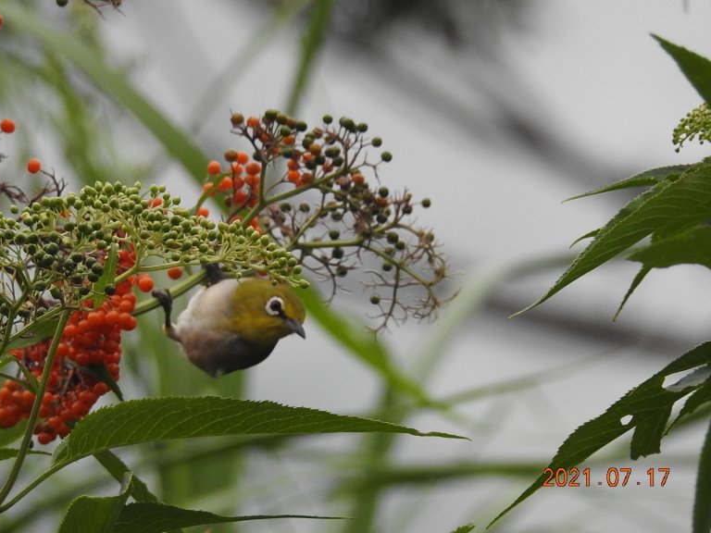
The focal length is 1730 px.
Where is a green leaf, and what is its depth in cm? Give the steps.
Location: (204, 422)
Opposite edges: (73, 427), (457, 436)
Span in the image = sqrt((457 - 73)^2 + (436 - 427)^2) = 384 px
True span: about 10.9 cm
Depth = focal length * true span / span in the image = 1730 * 10.9 / 384 = 49.1 cm
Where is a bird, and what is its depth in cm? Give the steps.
Location: (234, 322)
Opposite edges: (166, 334), (305, 309)
Span in the image = sqrt((305 - 166)^2 + (334 - 309)^2) = 141 px
True span: about 5.6 cm
Depth = focal length * true span / span in the image = 1730 * 5.6 / 141 = 68.7 cm
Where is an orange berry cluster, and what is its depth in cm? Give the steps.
Location: (71, 365)
Opposite edges: (12, 426), (151, 278)
Span in the image = sqrt((151 - 12)^2 + (426 - 278)^2) = 203 px
True span: about 6.9 cm
Depth = focal length * true span / span in the image = 1730 * 6.9 / 203 = 58.8 cm
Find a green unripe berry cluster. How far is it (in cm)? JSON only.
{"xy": [99, 241], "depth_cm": 49.4}
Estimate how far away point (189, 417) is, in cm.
49.0
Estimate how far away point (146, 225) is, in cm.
50.8
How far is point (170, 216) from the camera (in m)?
0.508
